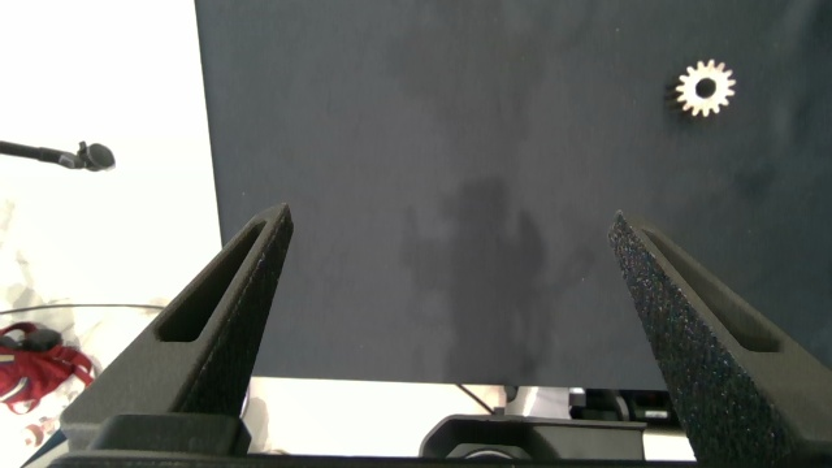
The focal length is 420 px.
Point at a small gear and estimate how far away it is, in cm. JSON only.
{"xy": [706, 91], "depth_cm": 33.7}
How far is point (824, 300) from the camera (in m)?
0.361
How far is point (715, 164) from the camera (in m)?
0.359
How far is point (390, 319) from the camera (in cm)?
42.1
